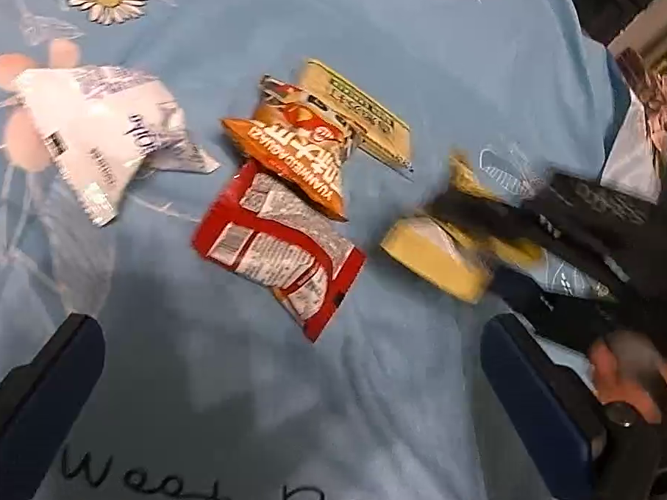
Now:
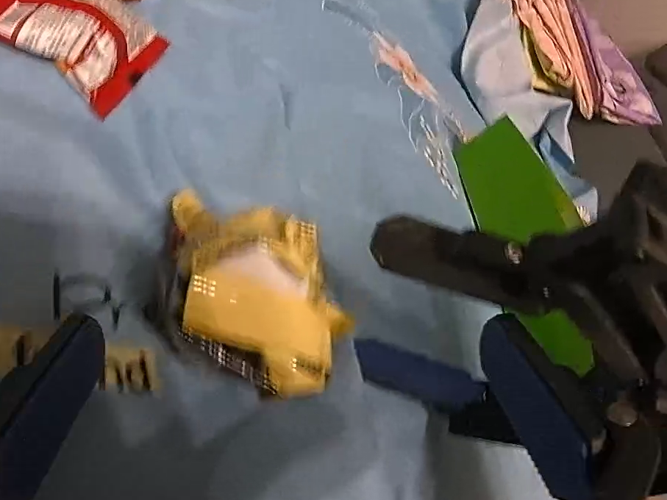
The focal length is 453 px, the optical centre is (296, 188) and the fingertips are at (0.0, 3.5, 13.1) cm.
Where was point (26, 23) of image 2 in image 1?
[246, 253]
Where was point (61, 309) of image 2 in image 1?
out of view
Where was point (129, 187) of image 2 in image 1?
[338, 408]
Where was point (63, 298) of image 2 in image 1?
out of view
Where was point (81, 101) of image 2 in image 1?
[295, 325]
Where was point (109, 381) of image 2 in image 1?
out of view
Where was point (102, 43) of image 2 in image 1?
[317, 277]
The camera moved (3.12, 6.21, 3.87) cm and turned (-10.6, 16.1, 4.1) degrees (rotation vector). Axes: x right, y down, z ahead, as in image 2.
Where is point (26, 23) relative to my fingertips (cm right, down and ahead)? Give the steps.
Same point in image 1: (246, 253)
Lens distortion: too large to triangulate
Depth ≈ 14.8 cm
Right of the camera ≈ -10.7 cm
Down from the camera ≈ -6.6 cm
Offset = (right, down, depth) − fingertips = (-10.7, -6.6, 14.8) − (0.0, 3.5, 13.1) = (-10.7, -10.1, 1.7) cm
Would closing now pinch that exact spot? no
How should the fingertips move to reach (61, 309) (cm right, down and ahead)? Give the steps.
Same point in image 1: out of view, so can't triangulate
Depth ≈ 11.4 cm
Right of the camera ≈ -6.7 cm
Down from the camera ≈ 3.5 cm
Offset = (right, down, depth) − fingertips = (-6.7, 3.5, 11.4) − (0.0, 3.5, 13.1) = (-6.7, 0.0, -1.7) cm
Would closing now pinch that exact spot? no
